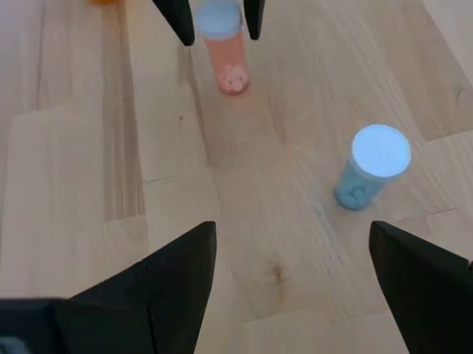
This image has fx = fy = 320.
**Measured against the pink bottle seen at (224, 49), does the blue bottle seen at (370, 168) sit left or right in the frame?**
Right

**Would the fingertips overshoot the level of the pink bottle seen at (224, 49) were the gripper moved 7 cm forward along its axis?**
No

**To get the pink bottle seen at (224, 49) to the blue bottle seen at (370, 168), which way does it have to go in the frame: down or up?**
Down

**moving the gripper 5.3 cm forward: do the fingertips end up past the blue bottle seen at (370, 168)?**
Yes

